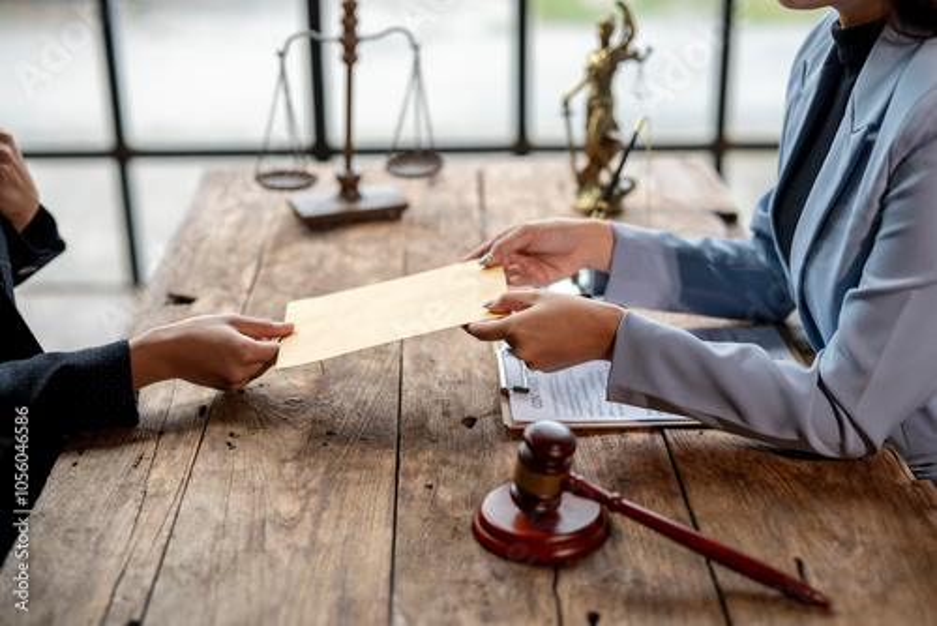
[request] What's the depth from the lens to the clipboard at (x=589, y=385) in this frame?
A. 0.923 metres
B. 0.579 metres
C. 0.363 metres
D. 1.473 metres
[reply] D
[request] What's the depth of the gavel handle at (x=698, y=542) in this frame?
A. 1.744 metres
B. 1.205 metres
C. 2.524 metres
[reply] B
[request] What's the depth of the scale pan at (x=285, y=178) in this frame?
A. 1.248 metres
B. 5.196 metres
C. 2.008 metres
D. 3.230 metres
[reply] C
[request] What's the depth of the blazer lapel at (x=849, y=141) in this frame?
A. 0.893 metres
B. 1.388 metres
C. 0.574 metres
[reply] B
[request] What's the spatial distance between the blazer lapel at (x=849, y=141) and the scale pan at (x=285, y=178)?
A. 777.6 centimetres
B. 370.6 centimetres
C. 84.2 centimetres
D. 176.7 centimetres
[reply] C
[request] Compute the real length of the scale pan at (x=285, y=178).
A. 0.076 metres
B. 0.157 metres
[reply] A
